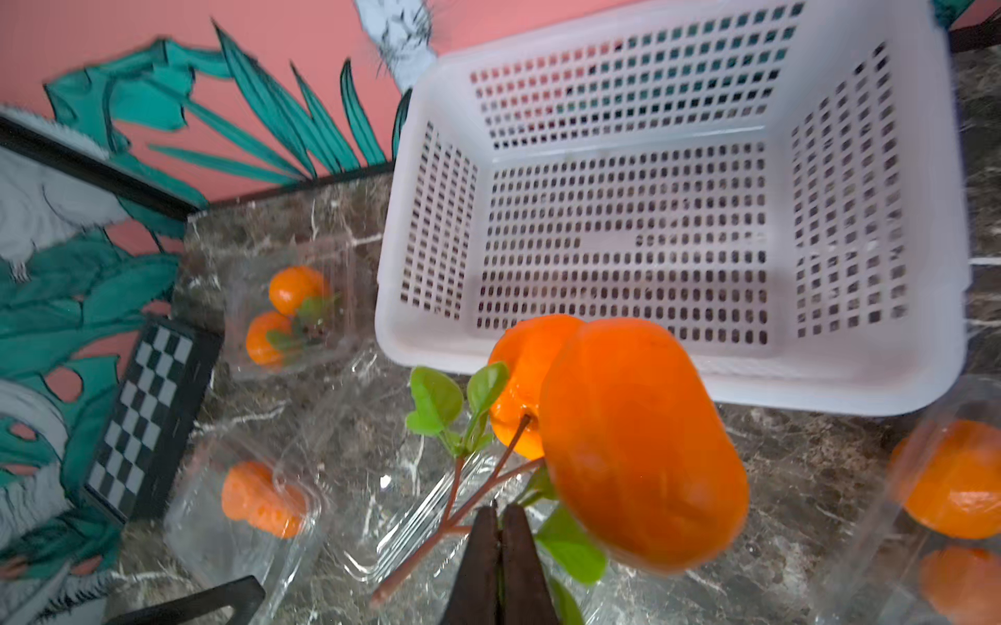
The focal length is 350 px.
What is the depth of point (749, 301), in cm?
29.8
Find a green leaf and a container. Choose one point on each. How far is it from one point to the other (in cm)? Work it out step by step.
Green leaf: at (359, 124), depth ≈ 43.4 cm
Container: at (690, 165), depth ≈ 32.7 cm
Difference in the image plane ≈ 36.1 cm
Depth difference = 43.4 - 32.7 = 10.7 cm
Straight-line distance = sqrt(difference in the image plane^2 + depth difference^2) = sqrt(36.1^2 + 10.7^2) = 37.7 cm
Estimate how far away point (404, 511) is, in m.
0.36
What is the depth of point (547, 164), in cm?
37.7
